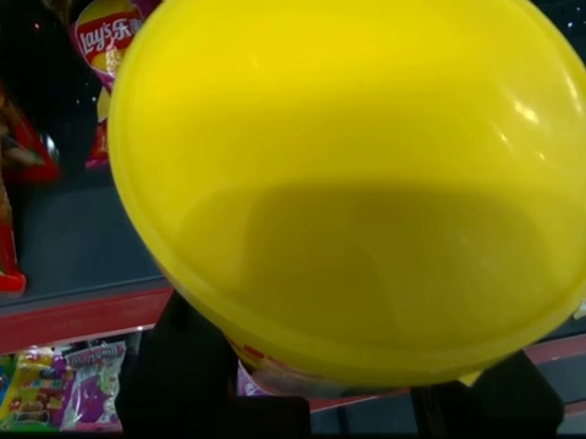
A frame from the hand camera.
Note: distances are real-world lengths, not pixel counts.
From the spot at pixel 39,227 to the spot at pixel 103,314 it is 13 cm.
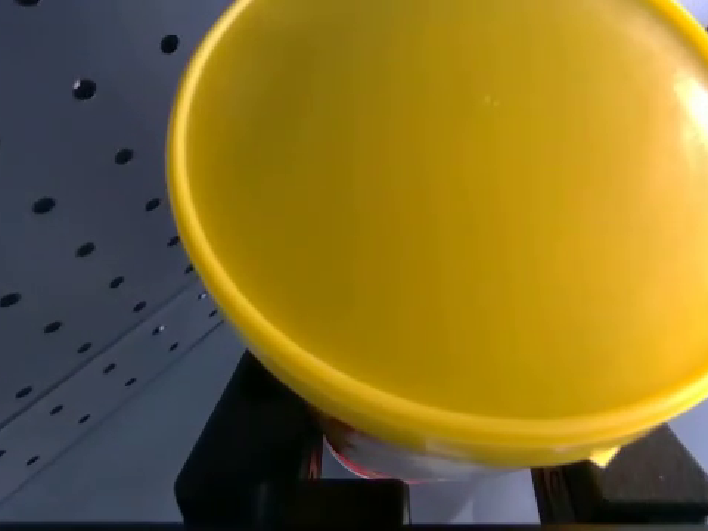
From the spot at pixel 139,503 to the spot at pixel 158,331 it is 8 cm.
